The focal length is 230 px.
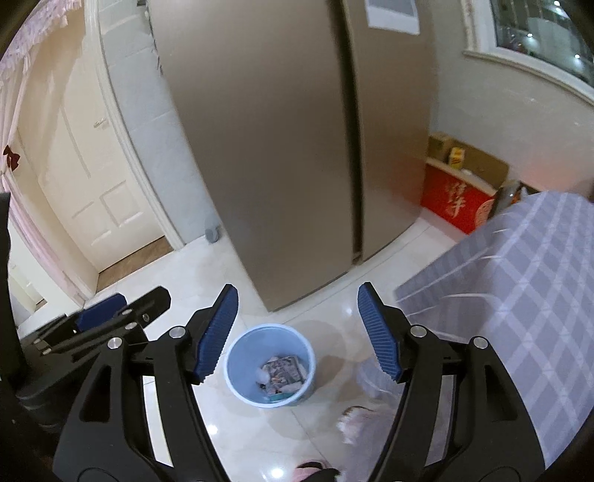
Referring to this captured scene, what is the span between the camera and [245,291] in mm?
1005

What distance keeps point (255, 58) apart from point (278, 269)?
623 millimetres

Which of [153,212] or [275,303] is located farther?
[153,212]

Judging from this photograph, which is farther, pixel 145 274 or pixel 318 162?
pixel 145 274

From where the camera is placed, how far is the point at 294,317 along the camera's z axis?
0.87 meters

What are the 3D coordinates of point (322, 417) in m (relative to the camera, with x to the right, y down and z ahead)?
(0.078, 0.608, 0.549)

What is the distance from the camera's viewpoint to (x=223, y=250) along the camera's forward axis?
124.0cm

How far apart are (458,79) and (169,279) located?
75.34 inches

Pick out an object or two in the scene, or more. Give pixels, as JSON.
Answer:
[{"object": "grey checked cloth", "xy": [520, 278]}]

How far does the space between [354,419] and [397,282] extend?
0.74 metres

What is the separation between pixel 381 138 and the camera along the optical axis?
66.8cm

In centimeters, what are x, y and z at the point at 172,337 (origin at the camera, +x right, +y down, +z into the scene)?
(-4.7, 4.1, 7.0)

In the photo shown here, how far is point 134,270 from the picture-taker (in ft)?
4.07

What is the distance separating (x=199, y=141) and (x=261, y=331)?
1.708 ft

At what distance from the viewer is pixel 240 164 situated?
19.84 inches

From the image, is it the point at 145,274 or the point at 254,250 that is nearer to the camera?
the point at 254,250

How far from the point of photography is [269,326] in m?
0.59

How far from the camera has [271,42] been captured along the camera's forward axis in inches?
14.59
